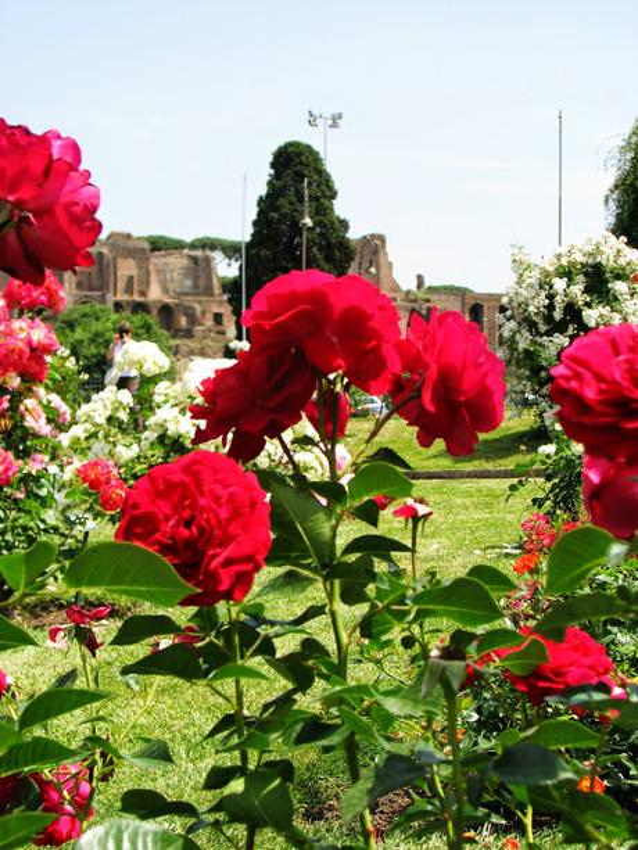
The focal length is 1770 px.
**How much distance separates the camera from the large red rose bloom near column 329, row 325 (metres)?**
Roughly 1.241 metres.

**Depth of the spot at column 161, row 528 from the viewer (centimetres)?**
Roughly 120.5 centimetres.

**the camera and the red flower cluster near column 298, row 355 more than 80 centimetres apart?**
Yep.

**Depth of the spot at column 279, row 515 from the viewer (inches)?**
Roughly 49.0 inches.

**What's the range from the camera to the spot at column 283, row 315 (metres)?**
Roughly 1.239 metres.

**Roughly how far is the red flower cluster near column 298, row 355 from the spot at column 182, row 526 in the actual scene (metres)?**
Roughly 0.148 metres.

